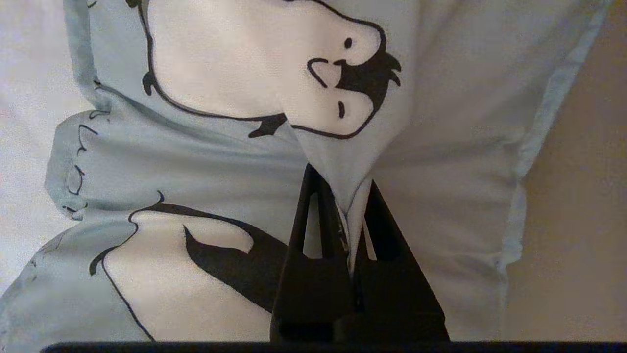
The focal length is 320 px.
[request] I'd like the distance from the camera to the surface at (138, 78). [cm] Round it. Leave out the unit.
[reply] 15
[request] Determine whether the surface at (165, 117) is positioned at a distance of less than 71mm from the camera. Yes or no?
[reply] No
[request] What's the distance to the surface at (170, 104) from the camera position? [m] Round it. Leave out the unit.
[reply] 0.14
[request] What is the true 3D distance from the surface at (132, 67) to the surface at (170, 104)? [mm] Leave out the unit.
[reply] 28
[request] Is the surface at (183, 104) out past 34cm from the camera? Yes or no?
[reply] No
